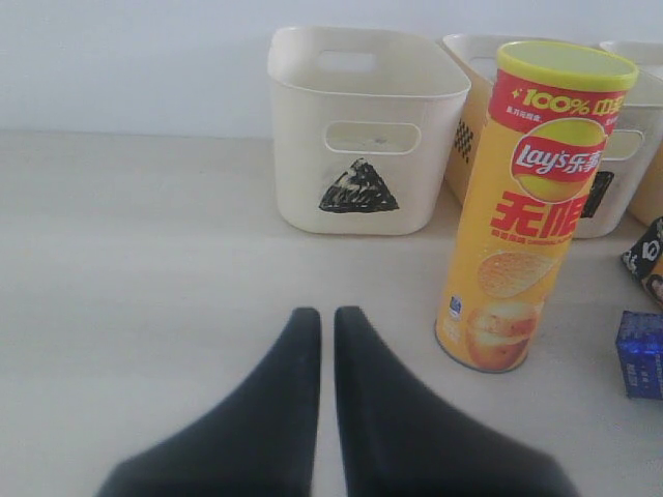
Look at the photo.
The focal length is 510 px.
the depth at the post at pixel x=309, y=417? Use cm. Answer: No post in view, so I can't say.
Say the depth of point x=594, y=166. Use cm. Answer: 25.6 centimetres.
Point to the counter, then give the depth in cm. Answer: x=125, y=260, 42.3 centimetres
